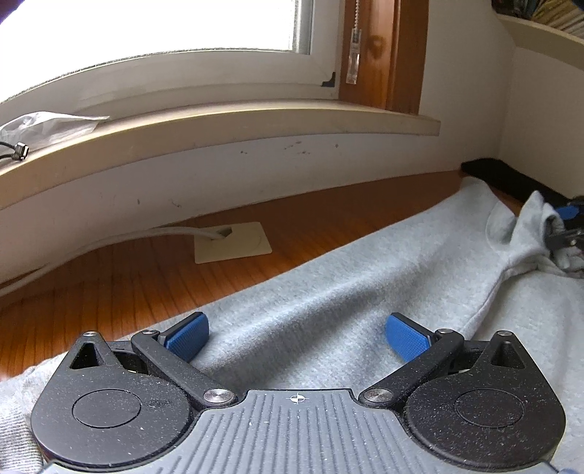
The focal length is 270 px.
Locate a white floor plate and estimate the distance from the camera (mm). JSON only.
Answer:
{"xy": [233, 242], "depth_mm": 249}

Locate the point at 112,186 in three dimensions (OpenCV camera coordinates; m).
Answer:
(-0.176, -0.060, 0.212)

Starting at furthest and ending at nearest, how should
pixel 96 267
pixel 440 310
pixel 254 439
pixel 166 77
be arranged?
1. pixel 166 77
2. pixel 96 267
3. pixel 440 310
4. pixel 254 439

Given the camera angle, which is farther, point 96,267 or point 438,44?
point 438,44

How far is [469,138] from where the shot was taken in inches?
20.53

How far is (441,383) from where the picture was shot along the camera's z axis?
6.0cm

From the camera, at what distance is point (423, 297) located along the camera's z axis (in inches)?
6.69

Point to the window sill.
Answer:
(218, 127)

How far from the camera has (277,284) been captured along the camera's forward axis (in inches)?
7.15

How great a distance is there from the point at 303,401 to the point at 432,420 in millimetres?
32

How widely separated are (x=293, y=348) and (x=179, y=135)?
182 millimetres

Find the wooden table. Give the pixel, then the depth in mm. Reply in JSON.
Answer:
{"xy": [109, 276], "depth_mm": 197}

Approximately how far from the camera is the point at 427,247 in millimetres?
222

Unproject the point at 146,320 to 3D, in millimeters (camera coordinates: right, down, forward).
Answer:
(-106, 50, 168)

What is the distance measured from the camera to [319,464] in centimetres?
4.0

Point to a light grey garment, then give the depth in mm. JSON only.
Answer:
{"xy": [328, 284], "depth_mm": 181}

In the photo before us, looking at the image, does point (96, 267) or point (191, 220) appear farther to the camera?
point (191, 220)

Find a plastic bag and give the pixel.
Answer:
[47,123]

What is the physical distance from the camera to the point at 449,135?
46.0 centimetres

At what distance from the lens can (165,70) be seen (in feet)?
0.81

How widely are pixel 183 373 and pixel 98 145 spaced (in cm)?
18.8

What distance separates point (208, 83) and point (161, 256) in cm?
23.0
